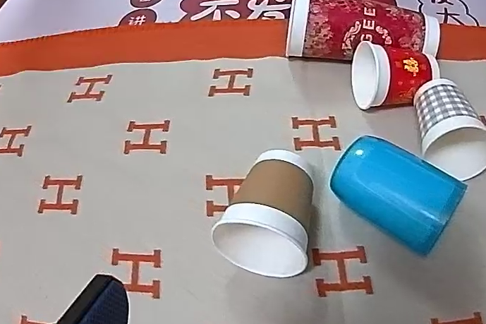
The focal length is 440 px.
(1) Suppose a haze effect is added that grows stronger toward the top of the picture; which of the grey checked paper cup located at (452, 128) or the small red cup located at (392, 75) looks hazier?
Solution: The small red cup.
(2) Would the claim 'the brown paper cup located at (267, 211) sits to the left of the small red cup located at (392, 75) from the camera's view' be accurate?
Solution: Yes.
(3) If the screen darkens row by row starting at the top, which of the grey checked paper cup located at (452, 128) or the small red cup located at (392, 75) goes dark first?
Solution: The small red cup.
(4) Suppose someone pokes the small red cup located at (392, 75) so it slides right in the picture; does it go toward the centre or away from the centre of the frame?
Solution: Away from the centre.
